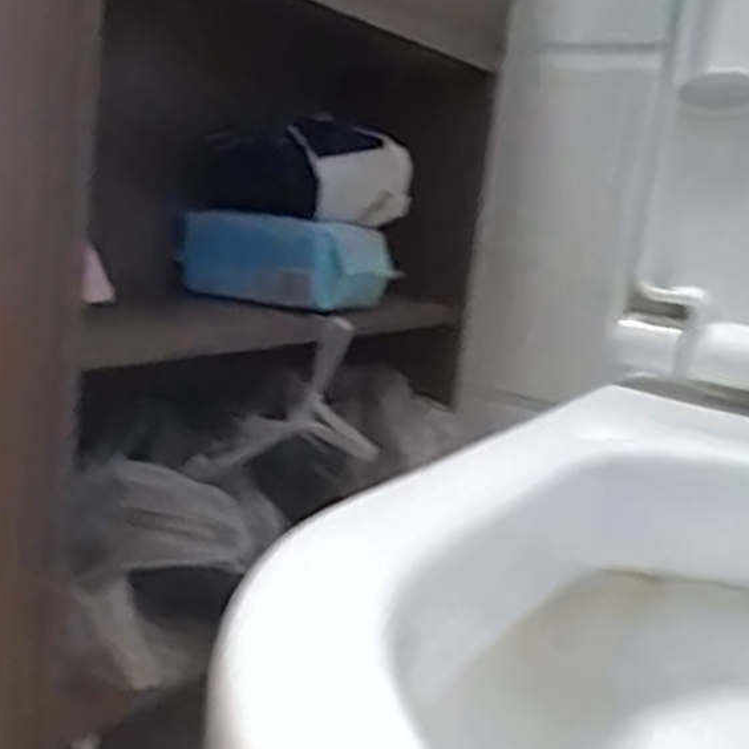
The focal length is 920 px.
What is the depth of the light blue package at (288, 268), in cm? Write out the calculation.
Edges: (179, 251), (399, 277)
Real size: about 17.7 cm
Apparent size = sqrt((399 - 179)^2 + (277 - 251)^2) = 222 px
Depth = focal length * real size / apparent size = 920 * 17.7 / 222 = 73.4 cm
